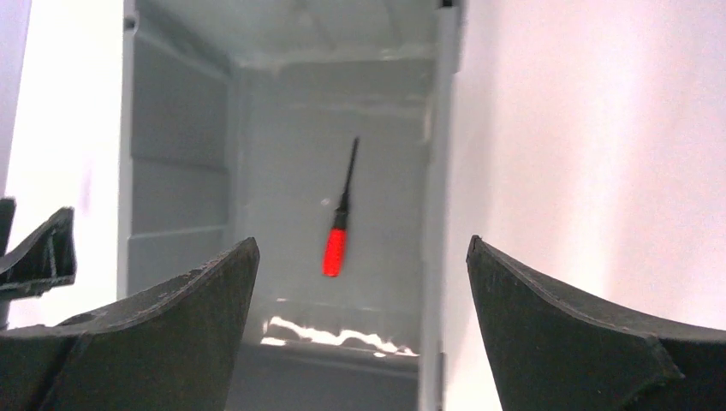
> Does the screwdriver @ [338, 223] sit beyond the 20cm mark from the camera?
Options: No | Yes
Yes
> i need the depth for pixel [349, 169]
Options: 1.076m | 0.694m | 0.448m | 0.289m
0.448m
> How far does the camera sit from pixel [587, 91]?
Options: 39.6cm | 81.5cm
39.6cm
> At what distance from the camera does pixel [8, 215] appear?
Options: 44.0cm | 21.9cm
44.0cm
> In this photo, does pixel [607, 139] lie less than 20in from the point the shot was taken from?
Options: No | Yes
Yes
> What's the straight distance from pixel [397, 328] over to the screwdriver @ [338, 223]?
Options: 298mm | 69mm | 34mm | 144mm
144mm
